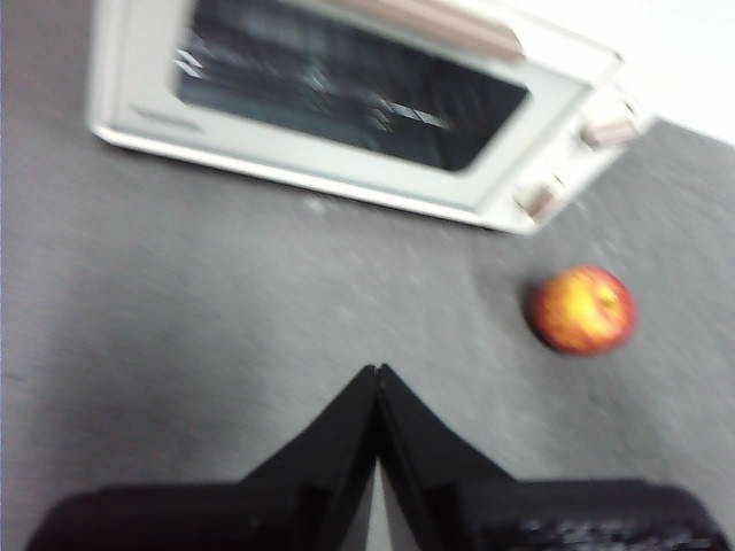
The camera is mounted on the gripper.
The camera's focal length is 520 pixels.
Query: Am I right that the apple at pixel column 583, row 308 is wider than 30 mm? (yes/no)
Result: Yes
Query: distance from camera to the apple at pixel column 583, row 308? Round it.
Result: The apple at pixel column 583, row 308 sits about 42 cm away.
